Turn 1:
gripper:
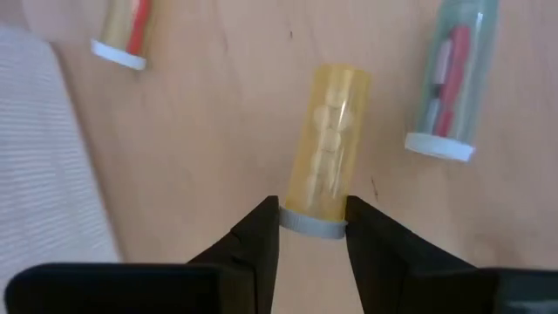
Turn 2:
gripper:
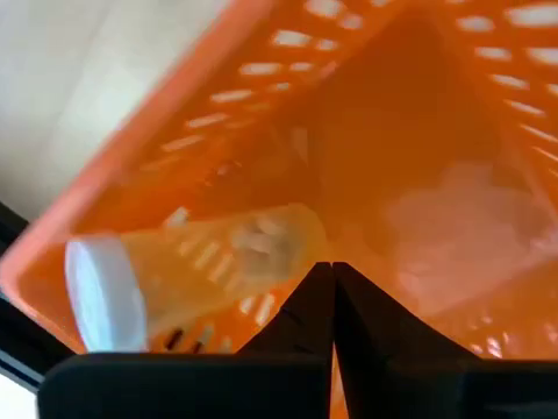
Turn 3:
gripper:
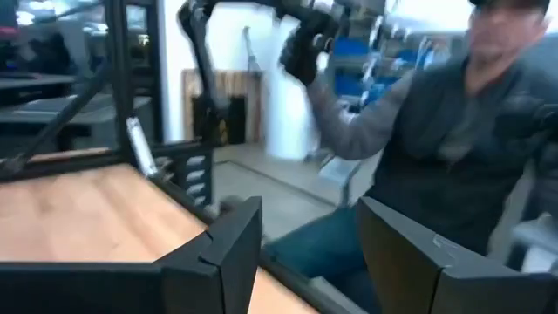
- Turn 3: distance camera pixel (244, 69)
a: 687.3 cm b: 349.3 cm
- b
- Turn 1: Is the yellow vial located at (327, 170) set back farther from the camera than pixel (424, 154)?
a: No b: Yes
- a
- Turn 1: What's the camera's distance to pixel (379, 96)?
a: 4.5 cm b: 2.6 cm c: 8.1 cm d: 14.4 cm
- d
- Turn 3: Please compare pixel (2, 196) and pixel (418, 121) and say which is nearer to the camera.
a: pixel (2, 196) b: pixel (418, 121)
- a
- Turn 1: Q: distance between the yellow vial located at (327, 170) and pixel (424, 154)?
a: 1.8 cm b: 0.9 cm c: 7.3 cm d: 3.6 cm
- c
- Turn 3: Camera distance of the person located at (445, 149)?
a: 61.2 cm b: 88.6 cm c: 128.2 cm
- a
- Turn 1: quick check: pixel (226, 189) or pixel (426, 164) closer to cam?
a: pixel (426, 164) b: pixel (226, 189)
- a
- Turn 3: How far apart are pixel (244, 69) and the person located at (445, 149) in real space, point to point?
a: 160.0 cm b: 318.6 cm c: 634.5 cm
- b
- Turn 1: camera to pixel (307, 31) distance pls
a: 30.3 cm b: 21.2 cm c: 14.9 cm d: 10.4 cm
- c
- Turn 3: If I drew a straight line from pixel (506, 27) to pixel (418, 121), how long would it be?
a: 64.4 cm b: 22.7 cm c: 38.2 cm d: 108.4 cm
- b
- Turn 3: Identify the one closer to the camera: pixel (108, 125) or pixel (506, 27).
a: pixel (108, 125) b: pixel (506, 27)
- b
